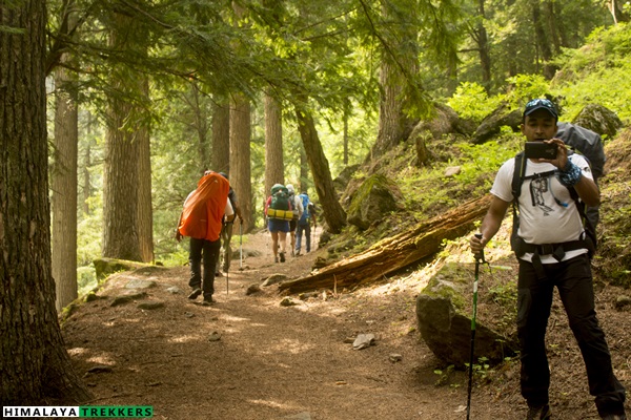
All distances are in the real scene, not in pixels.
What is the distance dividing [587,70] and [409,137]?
16.9ft

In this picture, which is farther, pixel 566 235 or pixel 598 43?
pixel 598 43

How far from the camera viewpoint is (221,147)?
20.3 metres

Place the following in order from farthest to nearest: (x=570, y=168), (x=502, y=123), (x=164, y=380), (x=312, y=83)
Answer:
(x=502, y=123)
(x=312, y=83)
(x=164, y=380)
(x=570, y=168)

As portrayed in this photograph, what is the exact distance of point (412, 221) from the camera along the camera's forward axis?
10.2 m

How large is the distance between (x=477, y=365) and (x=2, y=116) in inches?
177

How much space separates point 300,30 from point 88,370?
581 cm

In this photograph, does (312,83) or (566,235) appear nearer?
(566,235)

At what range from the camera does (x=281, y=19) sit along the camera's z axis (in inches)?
296

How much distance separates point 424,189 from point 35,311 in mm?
9023

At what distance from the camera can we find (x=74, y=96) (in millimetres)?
6688

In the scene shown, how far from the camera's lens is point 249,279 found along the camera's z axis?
11.0 m

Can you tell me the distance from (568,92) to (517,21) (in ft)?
33.3

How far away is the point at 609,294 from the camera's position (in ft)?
15.8

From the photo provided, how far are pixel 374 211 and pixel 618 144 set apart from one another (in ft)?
16.1

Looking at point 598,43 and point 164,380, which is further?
point 598,43

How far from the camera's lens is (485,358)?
4.50 m

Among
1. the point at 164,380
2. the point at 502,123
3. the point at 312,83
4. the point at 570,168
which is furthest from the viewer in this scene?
the point at 502,123

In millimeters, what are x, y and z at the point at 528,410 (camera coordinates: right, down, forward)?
(1552, 1460, 3621)

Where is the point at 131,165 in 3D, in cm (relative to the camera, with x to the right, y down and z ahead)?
(-450, -110, 1220)

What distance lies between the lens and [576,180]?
3.24 meters

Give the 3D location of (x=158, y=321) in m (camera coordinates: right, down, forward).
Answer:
(-2.22, 1.58, 7.03)

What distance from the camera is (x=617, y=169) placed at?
22.8 ft
